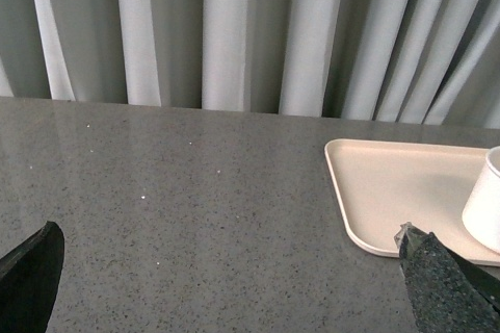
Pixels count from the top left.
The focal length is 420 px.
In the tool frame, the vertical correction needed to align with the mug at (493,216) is 18.6 cm down.
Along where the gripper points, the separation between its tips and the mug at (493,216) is 23.6 cm.
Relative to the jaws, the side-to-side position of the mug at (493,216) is 28.6 cm right.
